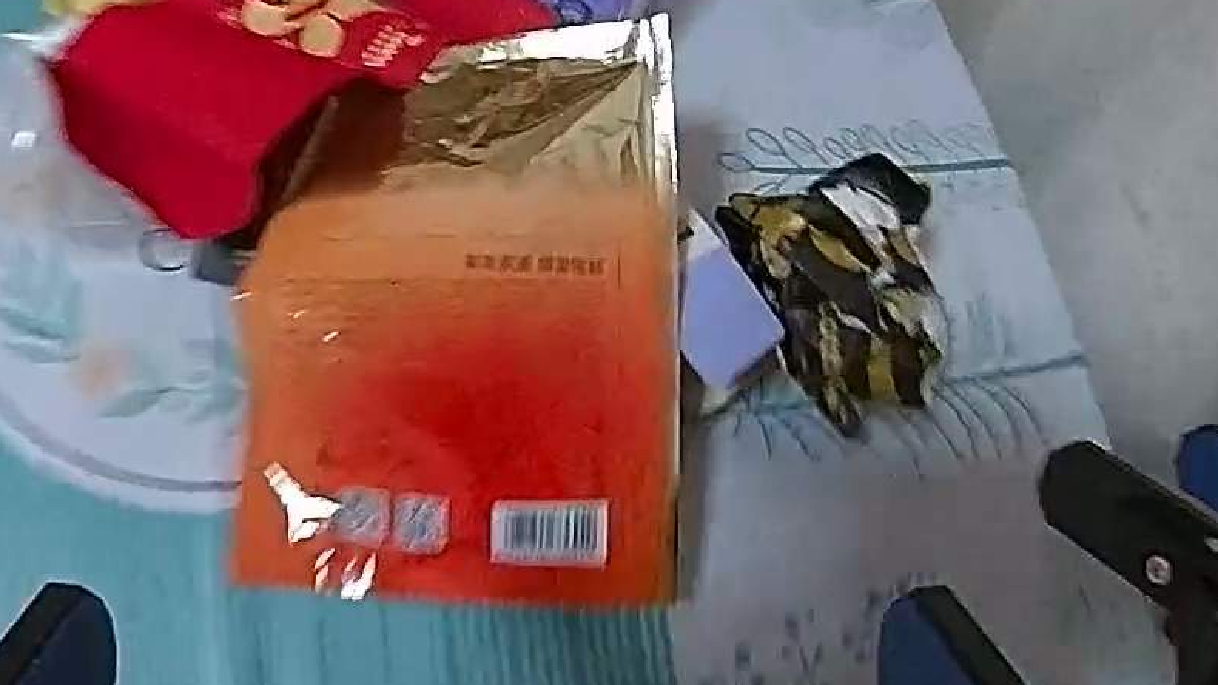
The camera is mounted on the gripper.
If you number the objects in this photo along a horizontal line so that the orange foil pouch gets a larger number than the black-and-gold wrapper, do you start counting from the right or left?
right
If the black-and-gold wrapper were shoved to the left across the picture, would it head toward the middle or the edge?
the middle
